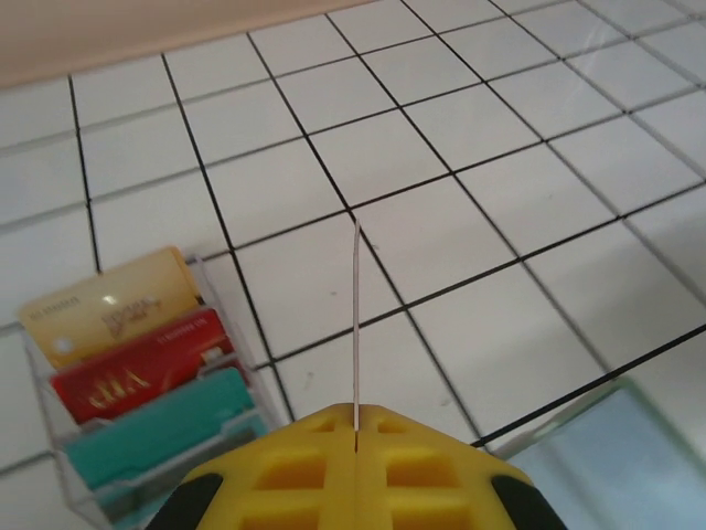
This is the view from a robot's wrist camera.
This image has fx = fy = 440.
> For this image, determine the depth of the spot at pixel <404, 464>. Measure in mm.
71
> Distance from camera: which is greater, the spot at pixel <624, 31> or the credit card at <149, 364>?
spot at pixel <624, 31>
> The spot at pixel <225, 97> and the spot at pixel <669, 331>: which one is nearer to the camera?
spot at pixel <669, 331>
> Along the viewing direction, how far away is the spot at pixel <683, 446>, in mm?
257
